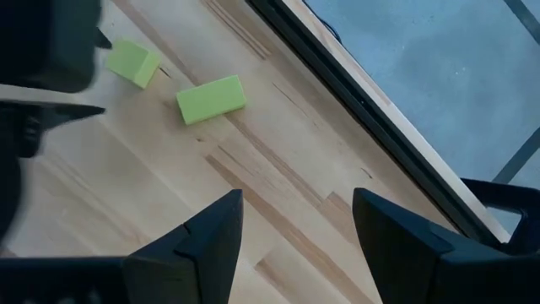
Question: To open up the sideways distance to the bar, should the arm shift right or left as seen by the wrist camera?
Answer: right

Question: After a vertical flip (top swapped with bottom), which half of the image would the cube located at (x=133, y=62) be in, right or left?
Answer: left

